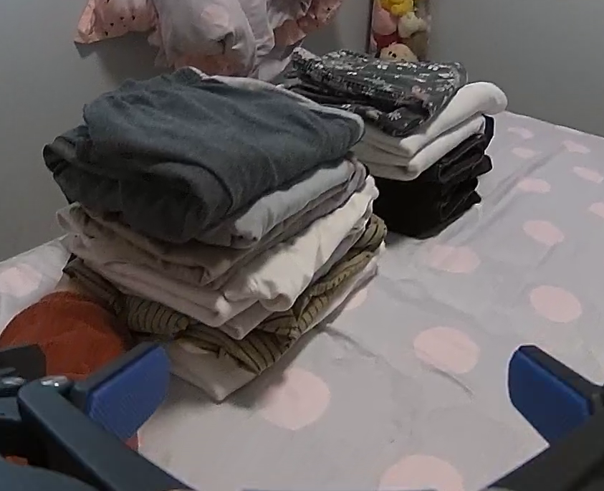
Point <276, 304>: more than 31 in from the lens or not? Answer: no
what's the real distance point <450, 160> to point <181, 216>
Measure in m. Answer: ~0.440 m
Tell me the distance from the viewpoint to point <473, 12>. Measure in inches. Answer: The depth is 78.4 in.
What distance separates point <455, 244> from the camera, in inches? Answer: Around 28.2 in.
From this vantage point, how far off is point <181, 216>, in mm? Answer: Roughly 400 mm.
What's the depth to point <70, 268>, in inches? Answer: It's 20.8 in away.
